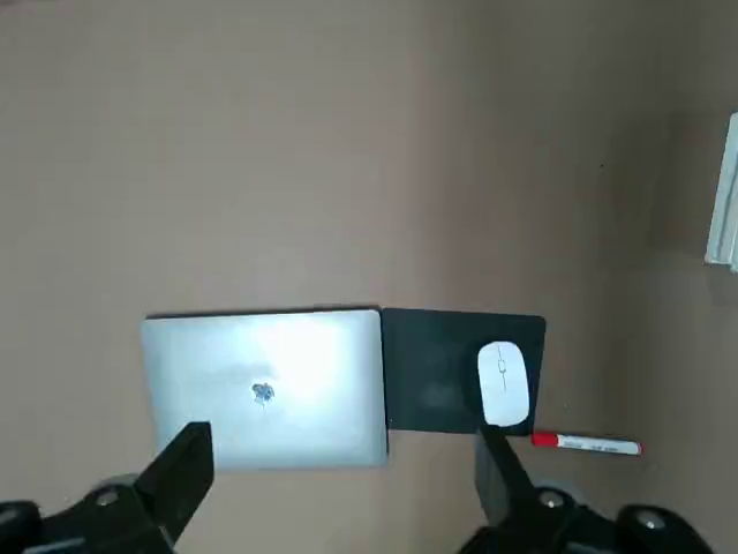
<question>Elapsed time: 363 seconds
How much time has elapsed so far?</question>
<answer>363 seconds have elapsed.</answer>
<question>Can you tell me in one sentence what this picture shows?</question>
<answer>A closed silver laptop sits beside a dark mouse pad with a white mouse on it and a red and white marker nearby, with black gripper parts at the bottom edge.</answer>
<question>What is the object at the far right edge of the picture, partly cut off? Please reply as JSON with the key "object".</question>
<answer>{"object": "a pale, whitish object with a straight edge, only partly in view"}</answer>
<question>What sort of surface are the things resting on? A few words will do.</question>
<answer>A plain brownish-beige surface</answer>
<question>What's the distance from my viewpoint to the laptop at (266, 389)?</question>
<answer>571 millimetres</answer>
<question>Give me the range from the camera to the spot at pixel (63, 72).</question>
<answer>520 millimetres</answer>
